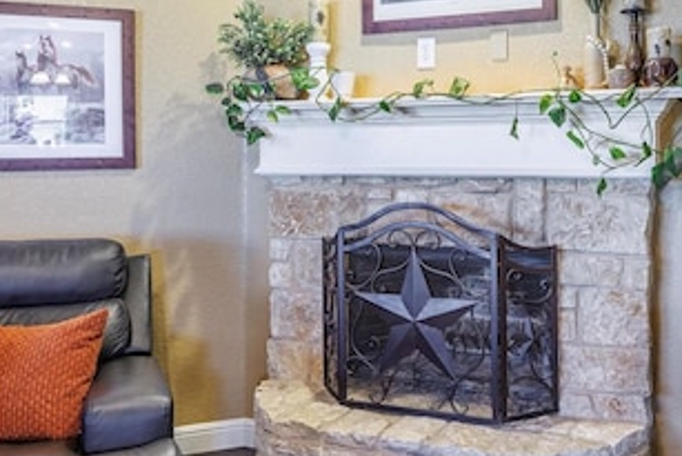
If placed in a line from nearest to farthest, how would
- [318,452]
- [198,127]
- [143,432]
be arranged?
[143,432] → [318,452] → [198,127]

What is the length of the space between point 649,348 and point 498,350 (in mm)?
521

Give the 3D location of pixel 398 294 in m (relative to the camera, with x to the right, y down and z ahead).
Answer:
(0.23, 0.24, 2.69)

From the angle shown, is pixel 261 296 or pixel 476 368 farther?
pixel 261 296

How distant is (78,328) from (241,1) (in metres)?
1.55

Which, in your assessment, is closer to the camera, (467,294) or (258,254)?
(467,294)

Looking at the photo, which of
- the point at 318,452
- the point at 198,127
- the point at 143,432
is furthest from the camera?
the point at 198,127

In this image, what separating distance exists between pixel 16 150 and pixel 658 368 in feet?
8.55

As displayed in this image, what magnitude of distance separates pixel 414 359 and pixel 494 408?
1.48 ft

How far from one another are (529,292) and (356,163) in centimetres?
82

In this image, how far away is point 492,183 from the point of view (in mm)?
2555

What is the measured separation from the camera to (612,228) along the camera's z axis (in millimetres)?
2333

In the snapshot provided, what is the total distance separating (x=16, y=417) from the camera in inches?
92.5

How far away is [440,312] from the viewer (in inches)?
103

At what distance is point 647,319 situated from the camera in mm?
2328

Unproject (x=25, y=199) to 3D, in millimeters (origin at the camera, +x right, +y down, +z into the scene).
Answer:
(-1223, -132, 3133)

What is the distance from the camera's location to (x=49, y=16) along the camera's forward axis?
3065 millimetres

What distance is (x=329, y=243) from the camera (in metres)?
2.83

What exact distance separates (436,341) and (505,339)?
11.1 inches

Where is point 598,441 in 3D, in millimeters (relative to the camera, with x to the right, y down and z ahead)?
(830, 686, 2248)

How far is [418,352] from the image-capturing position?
106 inches

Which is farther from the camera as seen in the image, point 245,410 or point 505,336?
point 245,410

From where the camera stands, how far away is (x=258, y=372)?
11.0 feet
